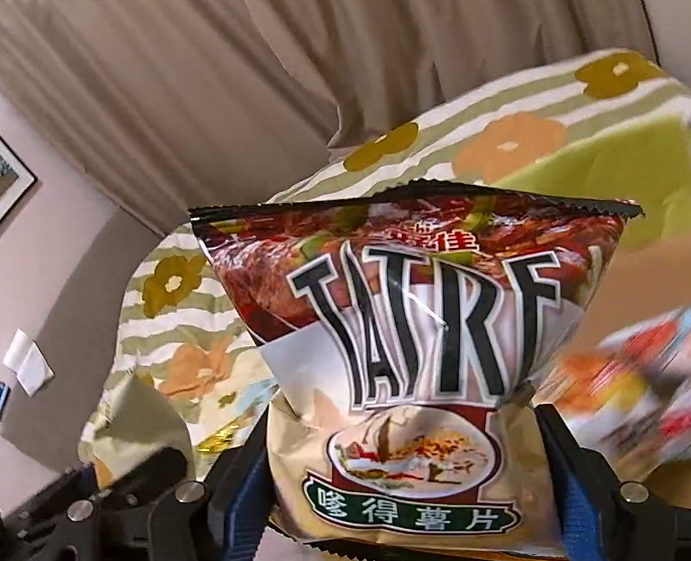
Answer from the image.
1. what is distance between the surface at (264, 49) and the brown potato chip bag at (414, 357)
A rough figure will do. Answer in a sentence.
In the real scene, the surface at (264, 49) and the brown potato chip bag at (414, 357) are separated by 144 cm, point to point.
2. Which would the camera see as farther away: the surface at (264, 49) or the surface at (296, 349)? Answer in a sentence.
Checking the surface at (264, 49) against the surface at (296, 349), the farther from the camera turns out to be the surface at (264, 49).
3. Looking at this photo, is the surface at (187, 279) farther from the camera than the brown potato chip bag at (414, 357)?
yep
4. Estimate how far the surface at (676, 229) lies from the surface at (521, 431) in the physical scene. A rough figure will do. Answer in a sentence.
The estimated distance from the surface at (676, 229) to the surface at (521, 431) is 35 cm.
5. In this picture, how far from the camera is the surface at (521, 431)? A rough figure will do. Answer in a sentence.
Along the camera's viewing axis, the surface at (521, 431) is 8 cm out.
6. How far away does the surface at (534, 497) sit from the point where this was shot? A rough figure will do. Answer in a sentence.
Looking through the camera, the surface at (534, 497) is about 7 cm away.
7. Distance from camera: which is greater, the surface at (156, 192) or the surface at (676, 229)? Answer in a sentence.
Comparing the surface at (676, 229) and the surface at (156, 192), the more distant object is the surface at (156, 192).
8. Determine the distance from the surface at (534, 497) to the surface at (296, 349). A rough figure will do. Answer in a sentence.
The surface at (534, 497) and the surface at (296, 349) are 6 cm apart.
